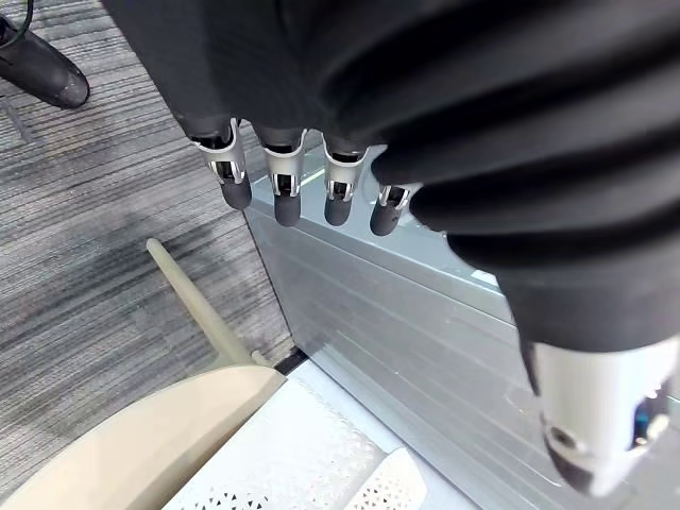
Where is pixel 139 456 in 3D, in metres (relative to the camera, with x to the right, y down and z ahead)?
(-0.172, 0.158, 0.265)

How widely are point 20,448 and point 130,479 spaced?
1.757 ft

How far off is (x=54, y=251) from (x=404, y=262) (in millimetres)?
560

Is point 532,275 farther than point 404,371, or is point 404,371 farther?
point 404,371

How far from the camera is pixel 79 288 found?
21.93 inches

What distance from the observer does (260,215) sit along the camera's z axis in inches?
26.48

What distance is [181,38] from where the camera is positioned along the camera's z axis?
62mm

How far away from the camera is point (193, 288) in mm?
506

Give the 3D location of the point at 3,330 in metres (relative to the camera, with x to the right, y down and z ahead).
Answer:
(-0.550, 0.105, 0.507)

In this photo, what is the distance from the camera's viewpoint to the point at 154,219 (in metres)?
0.598

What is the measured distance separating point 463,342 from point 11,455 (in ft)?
2.633

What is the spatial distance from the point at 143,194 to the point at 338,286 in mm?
385

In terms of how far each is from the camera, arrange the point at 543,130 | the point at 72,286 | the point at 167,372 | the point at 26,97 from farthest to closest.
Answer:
the point at 167,372 > the point at 72,286 > the point at 26,97 > the point at 543,130

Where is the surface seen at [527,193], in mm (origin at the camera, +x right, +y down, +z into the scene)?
(26, -10, 47)

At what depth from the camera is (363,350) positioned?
2.140ft

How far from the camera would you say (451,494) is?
637 mm

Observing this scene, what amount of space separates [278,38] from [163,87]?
38 mm

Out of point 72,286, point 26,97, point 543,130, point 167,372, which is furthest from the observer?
point 167,372

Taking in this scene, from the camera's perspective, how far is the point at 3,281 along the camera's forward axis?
19.34 inches

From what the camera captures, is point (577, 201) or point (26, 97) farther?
point (26, 97)

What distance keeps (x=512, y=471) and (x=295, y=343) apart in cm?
58.5

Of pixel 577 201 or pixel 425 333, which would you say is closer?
pixel 577 201

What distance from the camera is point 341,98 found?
60mm
